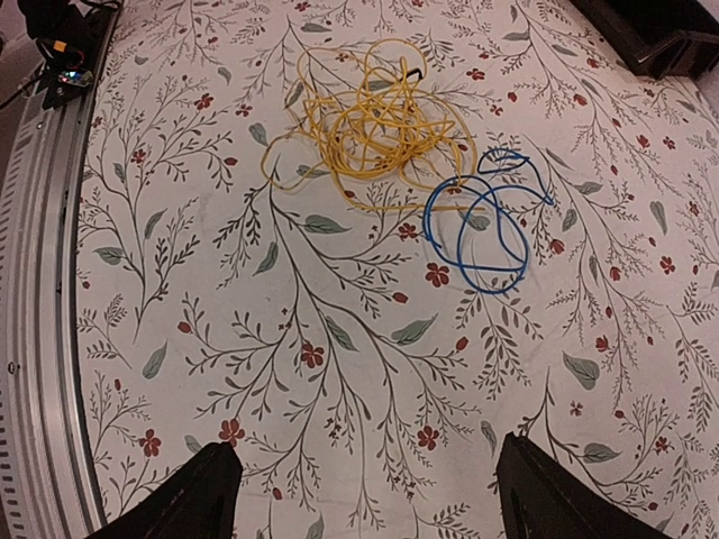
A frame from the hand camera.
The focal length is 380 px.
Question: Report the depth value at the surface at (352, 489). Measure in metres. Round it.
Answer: 0.21

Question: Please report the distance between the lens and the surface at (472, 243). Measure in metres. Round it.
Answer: 0.26

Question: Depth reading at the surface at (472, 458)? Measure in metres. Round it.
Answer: 0.21

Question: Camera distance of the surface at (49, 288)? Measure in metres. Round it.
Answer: 0.25

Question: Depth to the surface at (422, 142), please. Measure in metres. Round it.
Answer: 0.28

